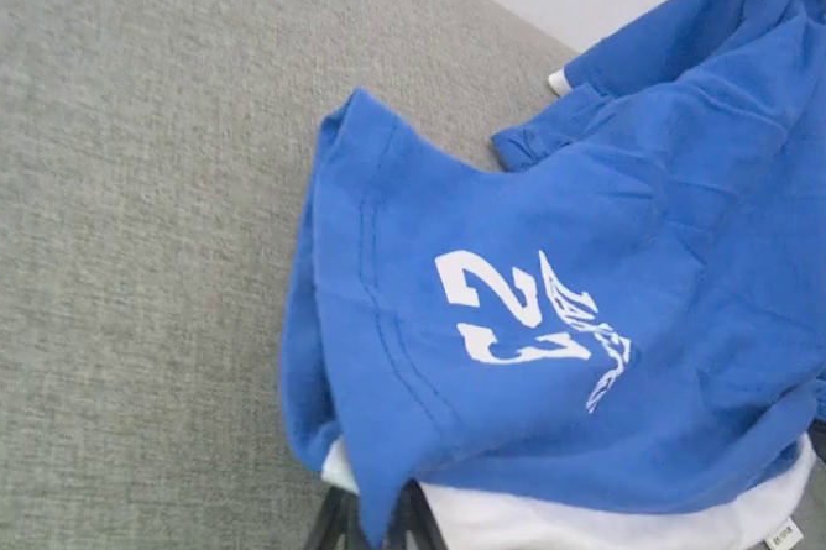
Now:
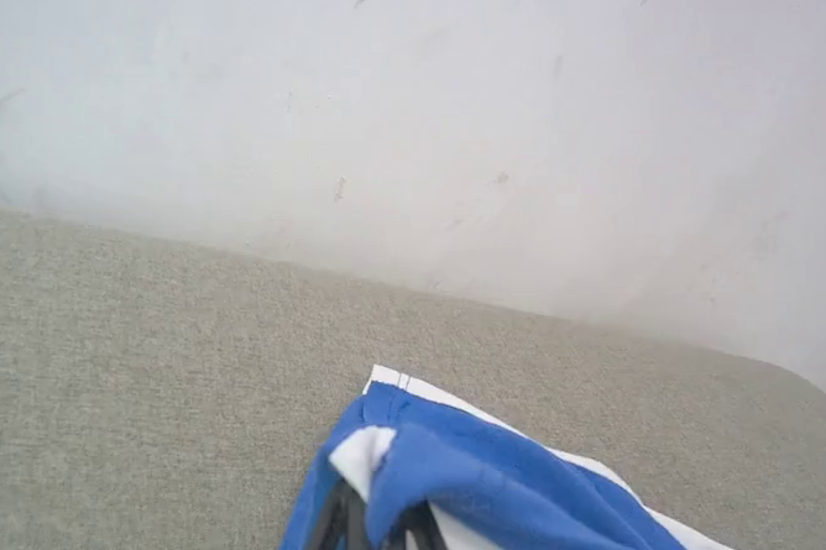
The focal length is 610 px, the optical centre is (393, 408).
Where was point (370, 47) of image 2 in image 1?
out of view
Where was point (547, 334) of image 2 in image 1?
hidden
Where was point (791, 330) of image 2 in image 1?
out of view
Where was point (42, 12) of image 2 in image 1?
out of view
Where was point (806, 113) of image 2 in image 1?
out of view
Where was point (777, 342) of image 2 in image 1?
out of view
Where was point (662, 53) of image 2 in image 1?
out of view
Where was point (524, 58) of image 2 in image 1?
out of view
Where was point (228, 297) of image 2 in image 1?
out of view
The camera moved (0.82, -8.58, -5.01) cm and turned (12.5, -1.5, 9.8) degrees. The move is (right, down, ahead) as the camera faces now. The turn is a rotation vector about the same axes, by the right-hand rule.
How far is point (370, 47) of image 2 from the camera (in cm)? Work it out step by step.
Same point in image 1: out of view, so can't triangulate
Depth ≈ 39.0 cm
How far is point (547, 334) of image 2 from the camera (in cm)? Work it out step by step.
Same point in image 1: hidden, so can't triangulate
Depth ≈ 44.5 cm
